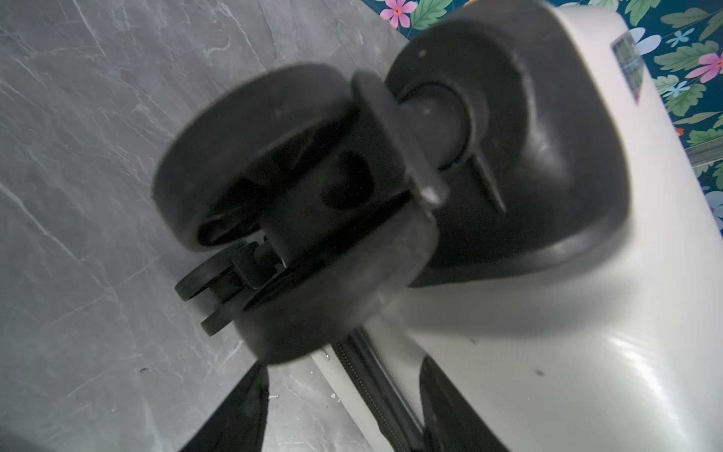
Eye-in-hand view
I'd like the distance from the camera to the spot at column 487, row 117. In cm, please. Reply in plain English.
The range from the camera to the spot at column 487, row 117 is 7.8 cm.
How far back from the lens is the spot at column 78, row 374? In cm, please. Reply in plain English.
The distance between the lens and the spot at column 78, row 374 is 16.4 cm.
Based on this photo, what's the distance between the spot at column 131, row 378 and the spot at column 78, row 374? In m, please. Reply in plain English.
The estimated distance from the spot at column 78, row 374 to the spot at column 131, row 378 is 0.029 m.
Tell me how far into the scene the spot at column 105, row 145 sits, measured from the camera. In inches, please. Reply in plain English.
Looking through the camera, the spot at column 105, row 145 is about 8.0 in away.
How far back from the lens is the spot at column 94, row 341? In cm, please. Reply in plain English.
The spot at column 94, row 341 lies at roughly 17.1 cm from the camera.
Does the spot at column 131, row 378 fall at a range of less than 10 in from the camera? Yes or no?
Yes
